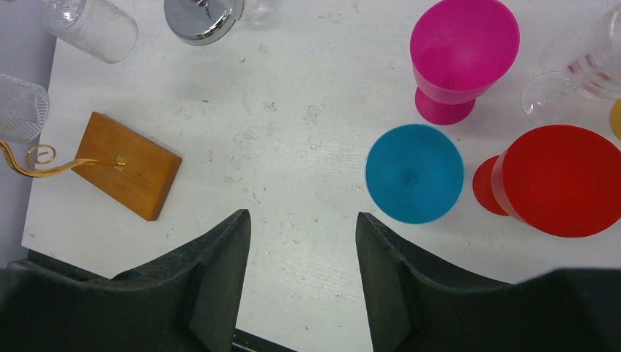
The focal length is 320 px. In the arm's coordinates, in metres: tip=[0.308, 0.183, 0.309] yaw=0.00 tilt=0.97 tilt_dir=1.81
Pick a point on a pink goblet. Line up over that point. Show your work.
Pink goblet: pixel (464, 43)
Where the gripper would land: (376, 200)
Gap right in the image ≈ 0.093 m
Gap up in the image ≈ 0.135 m
Image right, in the arm's axes = (cos(yaw), sin(yaw)) = (cos(0.00), sin(0.00)) = (1.000, 0.000)
Image up, in the arm's axes = (-sin(yaw), cos(yaw)) = (0.000, 1.000)
Move = gap right × image right + gap up × image up = 0.093 × (1.000, 0.000) + 0.135 × (0.000, 1.000) = (0.093, 0.135) m
Goal = tip + move = (0.308, 0.183) + (0.093, 0.135) = (0.401, 0.318) m
Distance to move = √(0.093² + 0.135²) = 0.164 m
Already lined up (within 0.02 m)? 0.164 ≥ 0.02, so no
